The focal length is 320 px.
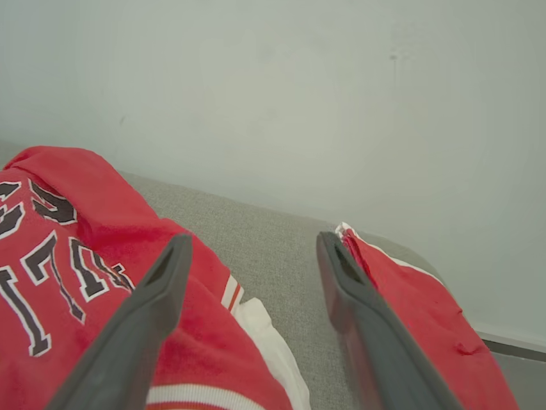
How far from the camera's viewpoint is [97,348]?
64 mm

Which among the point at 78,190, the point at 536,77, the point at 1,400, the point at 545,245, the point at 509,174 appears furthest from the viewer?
the point at 545,245

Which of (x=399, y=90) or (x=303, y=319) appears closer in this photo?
(x=303, y=319)

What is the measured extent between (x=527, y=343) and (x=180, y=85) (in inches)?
37.57

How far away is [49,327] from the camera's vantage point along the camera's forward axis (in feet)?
0.542

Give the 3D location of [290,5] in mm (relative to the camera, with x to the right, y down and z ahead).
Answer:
(22, -262, 413)

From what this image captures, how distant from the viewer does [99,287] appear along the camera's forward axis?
161 mm

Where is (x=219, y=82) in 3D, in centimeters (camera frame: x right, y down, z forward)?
(-8.0, -18.2, 46.6)

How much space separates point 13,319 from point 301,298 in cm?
20.7

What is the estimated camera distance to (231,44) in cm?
43.9

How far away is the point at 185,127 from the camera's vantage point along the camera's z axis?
1.652 feet

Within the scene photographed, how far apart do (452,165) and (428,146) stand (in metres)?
0.057

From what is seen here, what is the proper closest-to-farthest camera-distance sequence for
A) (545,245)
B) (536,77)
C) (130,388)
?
(130,388), (536,77), (545,245)

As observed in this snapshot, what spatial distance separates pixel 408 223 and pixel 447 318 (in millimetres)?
312

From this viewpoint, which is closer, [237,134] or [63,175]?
[63,175]

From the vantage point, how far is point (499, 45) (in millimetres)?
425

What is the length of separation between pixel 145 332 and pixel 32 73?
57.0cm

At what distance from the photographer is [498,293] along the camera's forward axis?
663mm

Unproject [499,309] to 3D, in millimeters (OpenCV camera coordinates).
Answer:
(499, 229, 691)

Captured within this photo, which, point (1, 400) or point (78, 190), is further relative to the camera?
point (78, 190)

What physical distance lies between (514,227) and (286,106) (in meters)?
0.469

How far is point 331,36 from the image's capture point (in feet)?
1.410

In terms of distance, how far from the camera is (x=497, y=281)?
2.116 feet
